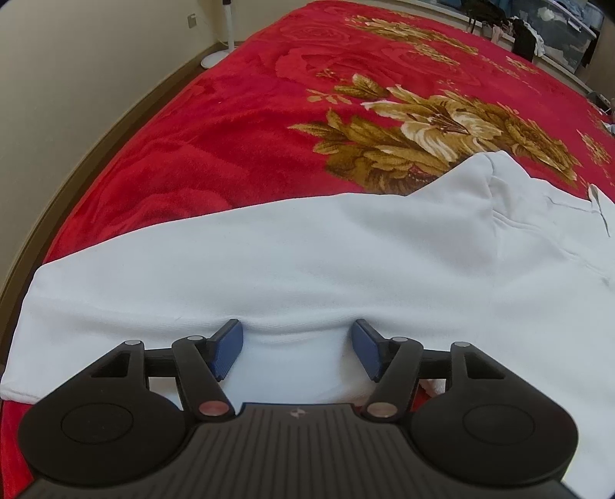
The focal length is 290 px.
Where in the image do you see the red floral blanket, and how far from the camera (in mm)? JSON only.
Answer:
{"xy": [238, 127], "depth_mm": 265}

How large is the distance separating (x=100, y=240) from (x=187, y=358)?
0.571 feet

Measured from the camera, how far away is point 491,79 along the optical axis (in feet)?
1.540

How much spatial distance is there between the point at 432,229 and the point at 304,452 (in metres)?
0.168

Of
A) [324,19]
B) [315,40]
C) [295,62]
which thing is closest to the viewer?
[295,62]

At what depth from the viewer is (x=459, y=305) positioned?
6.24 inches

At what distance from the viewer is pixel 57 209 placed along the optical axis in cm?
78.1

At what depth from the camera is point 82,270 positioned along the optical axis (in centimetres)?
17.3

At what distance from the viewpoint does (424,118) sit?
0.307m

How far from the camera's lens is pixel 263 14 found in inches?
50.94

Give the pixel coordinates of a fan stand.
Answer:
(215, 57)

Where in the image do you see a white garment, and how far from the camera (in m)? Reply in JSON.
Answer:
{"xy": [307, 250], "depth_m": 0.183}

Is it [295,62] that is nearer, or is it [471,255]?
[471,255]

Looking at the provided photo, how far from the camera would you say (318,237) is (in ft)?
0.617

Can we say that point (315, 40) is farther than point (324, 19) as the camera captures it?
No

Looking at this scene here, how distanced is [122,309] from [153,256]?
0.043m

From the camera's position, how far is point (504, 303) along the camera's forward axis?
15.8cm

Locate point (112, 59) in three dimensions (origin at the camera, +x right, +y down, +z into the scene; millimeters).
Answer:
(-829, -871, 825)

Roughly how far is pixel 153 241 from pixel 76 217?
123 mm

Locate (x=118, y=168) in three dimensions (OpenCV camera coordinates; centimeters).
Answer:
(-19.2, -9.3, 24.7)
